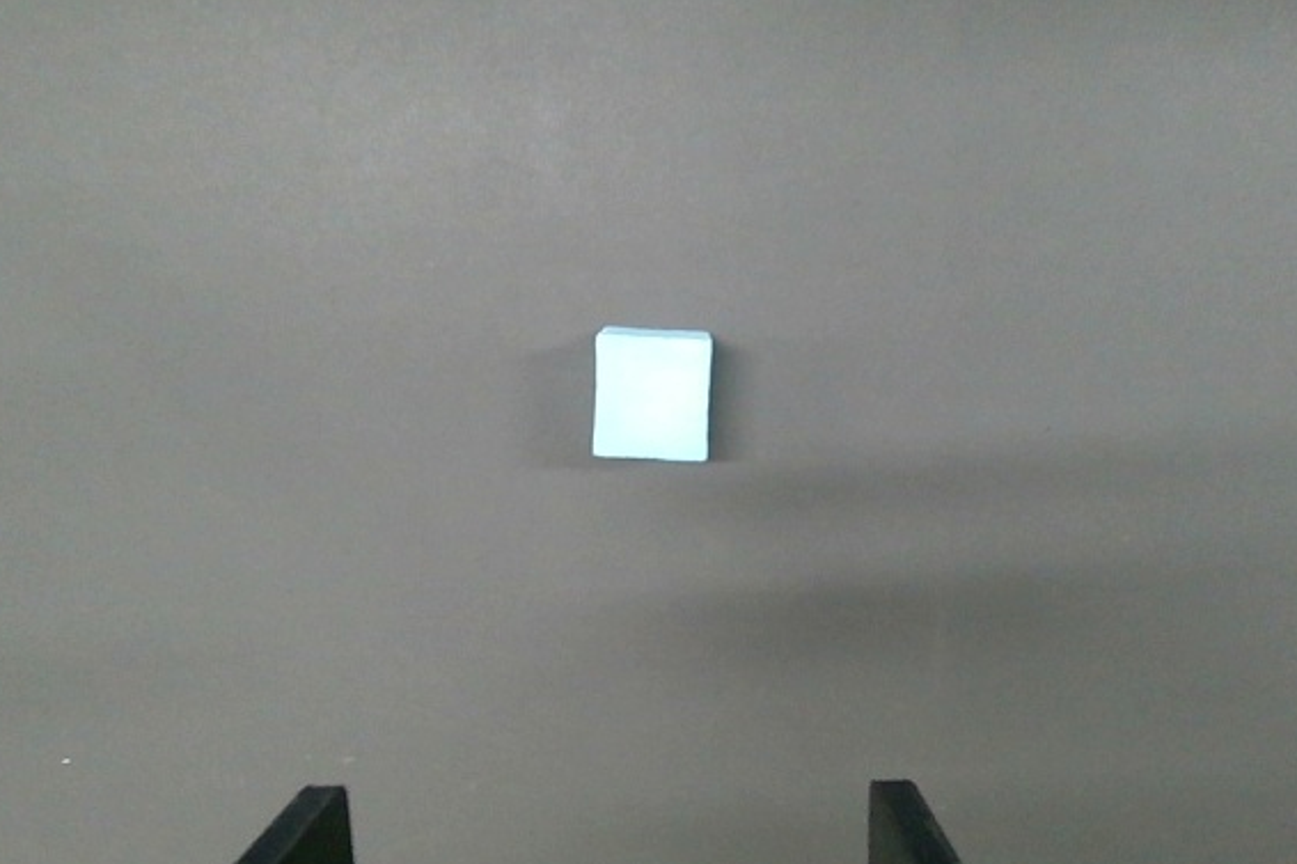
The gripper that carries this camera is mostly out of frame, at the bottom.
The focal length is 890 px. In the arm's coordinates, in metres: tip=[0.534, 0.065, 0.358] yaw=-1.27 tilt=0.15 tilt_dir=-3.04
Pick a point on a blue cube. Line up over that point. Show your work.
Blue cube: pixel (654, 397)
Spot straight below the gripper: (670, 465)
Gap right in the image ≈ -0.005 m
Gap up in the image ≈ 0.047 m
Image right, in the arm's axes = (cos(yaw), sin(yaw)) = (cos(-1.27), sin(-1.27)) = (0.296, -0.955)
Image up, in the arm's axes = (-sin(yaw), cos(yaw)) = (0.955, 0.296)
Move = gap right * image right + gap up * image up = -0.005 * (0.296, -0.955) + 0.047 * (0.955, 0.296) = (0.043, 0.019) m
Target = tip + move = (0.534, 0.065) + (0.043, 0.019) = (0.577, 0.084) m
Length of the move = sqrt(0.043^2 + 0.019^2) = 0.047 m
Lined up to begin with (within 0.02 m)? 0.047 >= 0.02, so no
